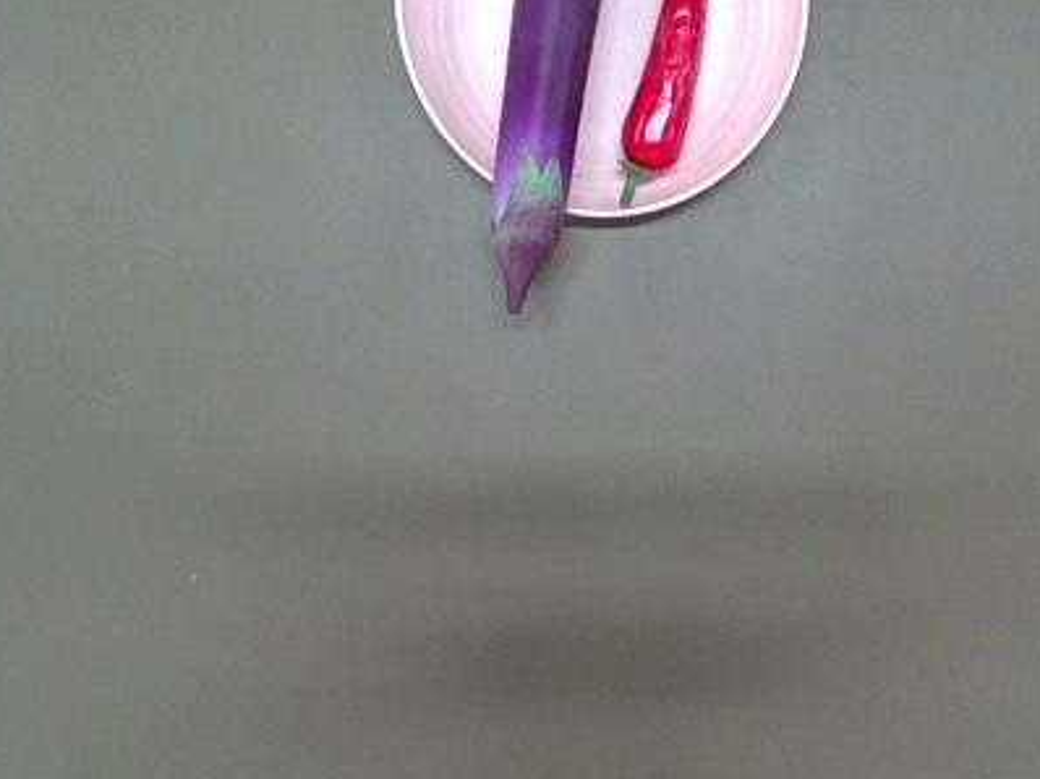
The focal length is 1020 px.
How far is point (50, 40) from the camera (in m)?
0.498
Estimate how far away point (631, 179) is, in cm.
50.8
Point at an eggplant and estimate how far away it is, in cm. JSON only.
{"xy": [534, 116], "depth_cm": 46.0}
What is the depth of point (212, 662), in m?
0.566
